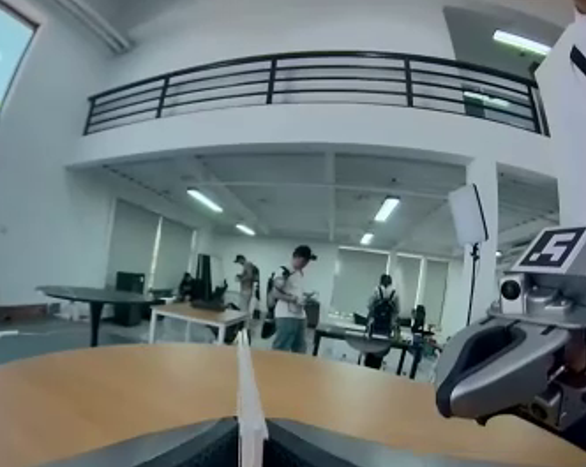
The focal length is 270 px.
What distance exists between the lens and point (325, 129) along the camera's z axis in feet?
8.347

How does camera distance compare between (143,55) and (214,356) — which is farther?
(143,55)

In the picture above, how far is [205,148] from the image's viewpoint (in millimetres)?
2787

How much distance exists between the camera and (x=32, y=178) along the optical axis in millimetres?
2550

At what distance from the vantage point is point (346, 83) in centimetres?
275.6

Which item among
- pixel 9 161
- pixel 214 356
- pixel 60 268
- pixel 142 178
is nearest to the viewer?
pixel 214 356

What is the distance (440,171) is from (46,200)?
5000mm

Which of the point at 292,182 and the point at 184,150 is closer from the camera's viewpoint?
the point at 184,150

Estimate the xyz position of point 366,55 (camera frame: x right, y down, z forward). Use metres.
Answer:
(0.827, -1.923, 2.749)

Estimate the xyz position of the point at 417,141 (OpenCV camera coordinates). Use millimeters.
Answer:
(1120, -841, 2389)

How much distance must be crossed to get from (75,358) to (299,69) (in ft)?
10.822

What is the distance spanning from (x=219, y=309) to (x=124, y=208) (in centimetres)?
284.8

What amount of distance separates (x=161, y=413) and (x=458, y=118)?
300.4 centimetres

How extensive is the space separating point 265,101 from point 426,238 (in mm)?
3857

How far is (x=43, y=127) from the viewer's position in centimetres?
264.2

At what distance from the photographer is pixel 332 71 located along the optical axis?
9.197 ft

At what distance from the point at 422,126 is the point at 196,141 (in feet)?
7.258

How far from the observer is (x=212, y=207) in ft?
15.403

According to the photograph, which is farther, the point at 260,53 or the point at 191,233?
the point at 191,233

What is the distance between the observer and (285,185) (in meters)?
3.997

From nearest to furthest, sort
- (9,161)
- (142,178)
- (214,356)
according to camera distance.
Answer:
(214,356) → (9,161) → (142,178)

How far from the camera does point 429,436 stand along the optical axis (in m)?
0.325

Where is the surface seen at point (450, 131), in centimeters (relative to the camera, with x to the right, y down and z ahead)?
(144.4, -96.4, 235.6)
